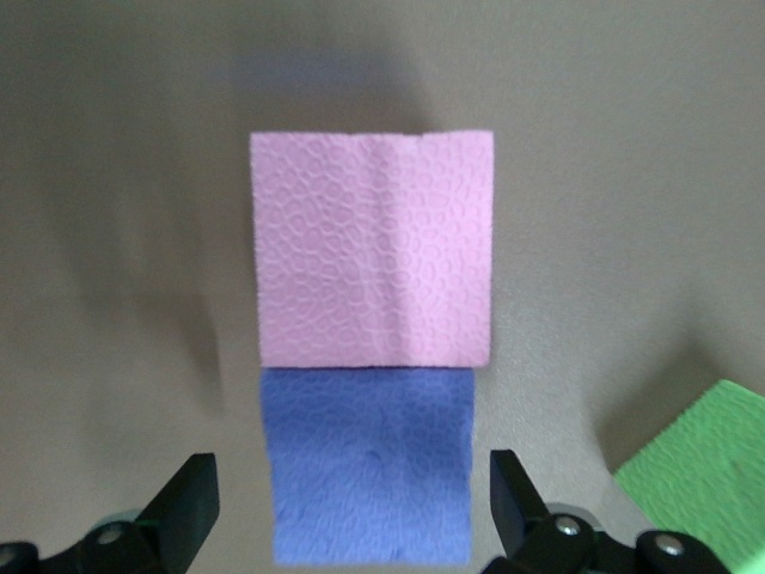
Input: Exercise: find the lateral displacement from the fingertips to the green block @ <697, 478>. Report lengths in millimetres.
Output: right by 118 mm
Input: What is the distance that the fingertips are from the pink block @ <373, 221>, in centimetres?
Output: 9.1 cm
